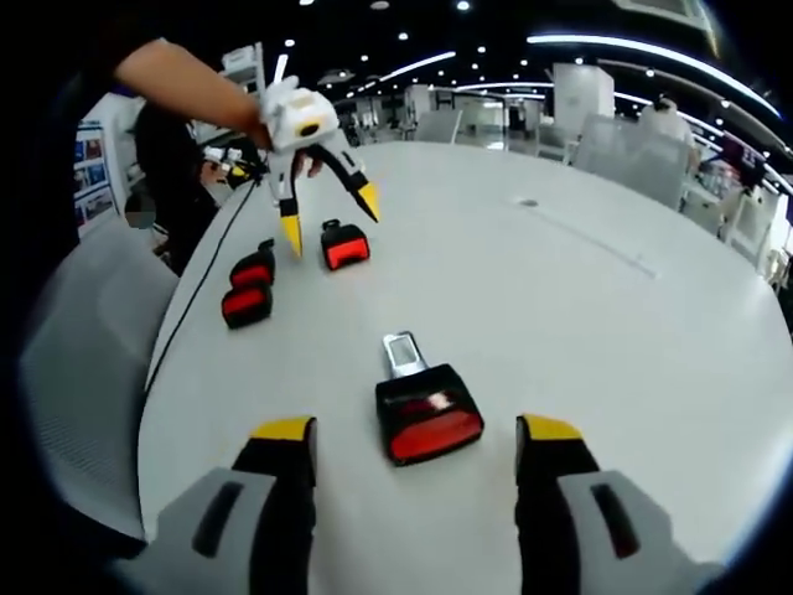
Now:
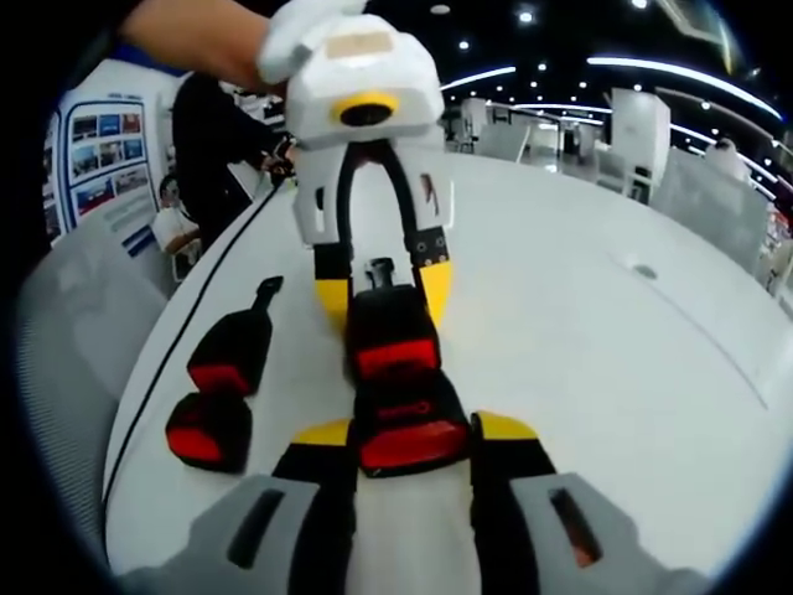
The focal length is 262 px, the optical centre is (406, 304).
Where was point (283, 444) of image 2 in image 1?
[290, 299]
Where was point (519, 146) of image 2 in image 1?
[453, 129]
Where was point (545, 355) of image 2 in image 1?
[431, 245]
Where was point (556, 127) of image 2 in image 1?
[501, 104]
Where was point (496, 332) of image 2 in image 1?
[403, 240]
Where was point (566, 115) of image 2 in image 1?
[510, 93]
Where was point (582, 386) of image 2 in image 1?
[453, 254]
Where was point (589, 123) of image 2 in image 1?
[533, 98]
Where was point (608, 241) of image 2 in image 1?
[506, 189]
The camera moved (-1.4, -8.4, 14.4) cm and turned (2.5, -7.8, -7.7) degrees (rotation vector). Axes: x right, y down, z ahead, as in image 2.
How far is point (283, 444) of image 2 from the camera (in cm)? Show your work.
In image 1: (290, 299)
Lens distortion: too large to triangulate
Estimated depth ≈ 11.7 cm
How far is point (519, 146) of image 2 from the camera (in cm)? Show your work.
In image 1: (453, 129)
Lens distortion: too large to triangulate
Estimated depth ≈ 106.5 cm
